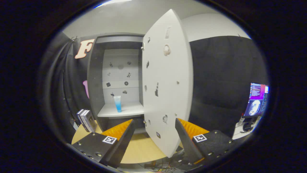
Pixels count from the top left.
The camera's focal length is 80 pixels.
proximity winner the spot at (159, 115) vs the spot at (124, 112): The spot at (159, 115).
nearer to lens (the cabinet at (96, 79) / the spot at (124, 93)): The cabinet at (96, 79).
the spot at (124, 93) to the cabinet at (96, 79) straight line: 13.6 inches.
deeper object, the spot at (104, 109) vs the spot at (195, 59): The spot at (195, 59).
the spot at (104, 109) distance from the spot at (140, 56): 26.2 inches.
distance between the spot at (124, 112) and the spot at (195, 59): 46.6 inches.
